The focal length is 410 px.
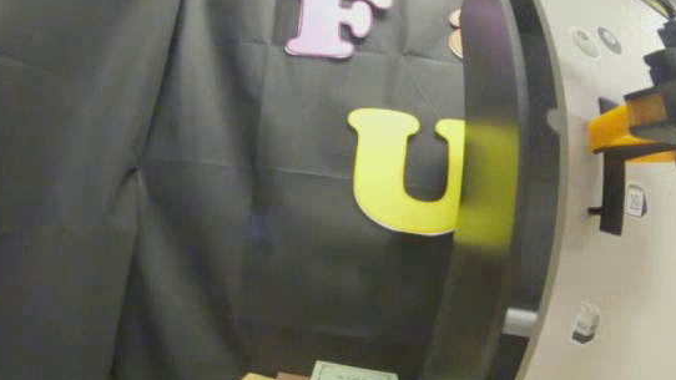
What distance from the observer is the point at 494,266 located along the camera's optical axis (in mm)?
475

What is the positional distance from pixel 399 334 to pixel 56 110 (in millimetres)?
949

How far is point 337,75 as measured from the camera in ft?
3.299

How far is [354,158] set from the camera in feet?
3.097

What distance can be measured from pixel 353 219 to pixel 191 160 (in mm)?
424

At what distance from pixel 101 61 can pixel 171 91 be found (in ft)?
0.733

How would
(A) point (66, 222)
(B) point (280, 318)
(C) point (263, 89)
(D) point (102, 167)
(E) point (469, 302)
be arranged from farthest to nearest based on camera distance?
1. (C) point (263, 89)
2. (B) point (280, 318)
3. (D) point (102, 167)
4. (A) point (66, 222)
5. (E) point (469, 302)

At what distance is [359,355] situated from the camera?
33.98 inches

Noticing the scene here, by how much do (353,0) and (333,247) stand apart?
0.806 meters

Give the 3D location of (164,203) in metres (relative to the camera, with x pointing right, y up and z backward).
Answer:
(-0.418, -0.030, -0.899)

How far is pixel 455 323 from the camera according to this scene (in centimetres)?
58.6

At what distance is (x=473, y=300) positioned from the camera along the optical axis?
1.724ft

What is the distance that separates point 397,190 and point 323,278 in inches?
11.26

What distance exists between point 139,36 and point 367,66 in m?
0.599

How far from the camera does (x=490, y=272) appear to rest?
48.1 cm

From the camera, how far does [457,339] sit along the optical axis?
1.815 ft

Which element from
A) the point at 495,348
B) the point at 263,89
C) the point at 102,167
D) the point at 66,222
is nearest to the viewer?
the point at 495,348

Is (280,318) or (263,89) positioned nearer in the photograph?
(280,318)

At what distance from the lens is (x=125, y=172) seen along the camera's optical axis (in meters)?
0.849

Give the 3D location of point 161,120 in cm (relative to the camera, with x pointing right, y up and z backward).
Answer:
(-44.0, 22.1, -94.8)

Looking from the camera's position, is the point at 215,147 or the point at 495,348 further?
the point at 215,147

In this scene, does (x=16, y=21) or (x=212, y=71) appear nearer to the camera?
(x=16, y=21)

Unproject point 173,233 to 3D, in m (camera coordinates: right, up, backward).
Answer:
(-0.392, -0.114, -0.891)
